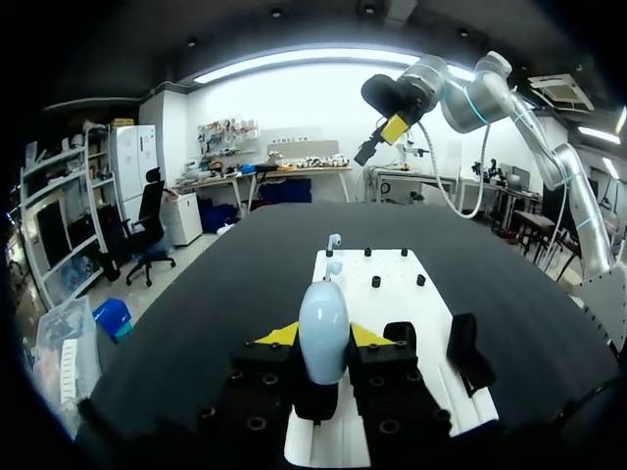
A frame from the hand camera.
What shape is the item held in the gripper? It is a smooth, rounded oval.
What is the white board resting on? A dark table.
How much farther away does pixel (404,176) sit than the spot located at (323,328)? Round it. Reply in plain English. The gap is 199 centimeters.
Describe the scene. A gripper with yellow-tipped fingers holds a light blue rounded object over a white board on a dark table. A silver robot arm extends over the right side of the table. Behind are workbenches, an office chair, a white cabinet and shelves in a bright workshop.
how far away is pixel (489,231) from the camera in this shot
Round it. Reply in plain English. Its depth is about 44 centimeters.
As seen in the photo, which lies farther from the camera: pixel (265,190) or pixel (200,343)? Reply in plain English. Farther: pixel (265,190)
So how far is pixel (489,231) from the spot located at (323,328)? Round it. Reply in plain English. That's roughly 58 centimeters.
